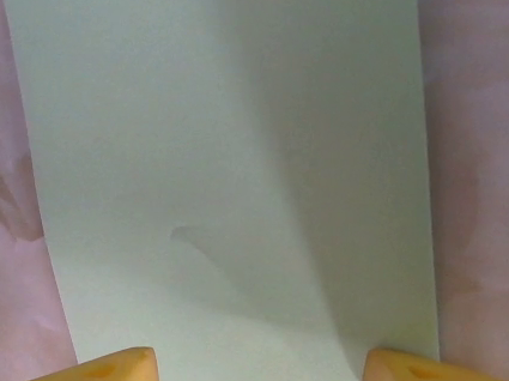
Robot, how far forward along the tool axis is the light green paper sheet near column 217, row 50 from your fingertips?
Roughly 26 mm ahead of the tips.

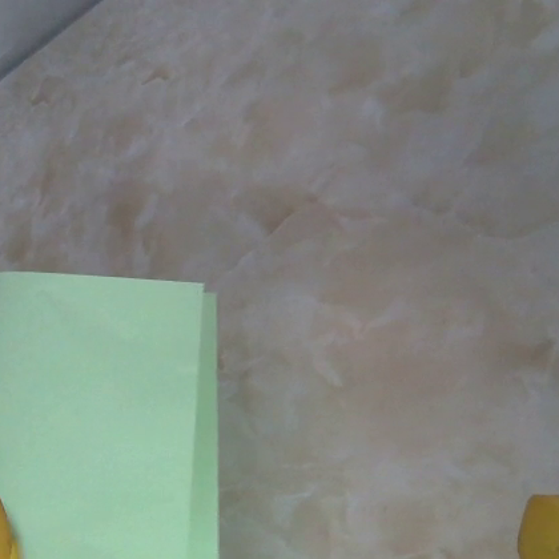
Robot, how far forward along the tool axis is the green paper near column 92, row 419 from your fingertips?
Roughly 85 mm ahead of the tips.

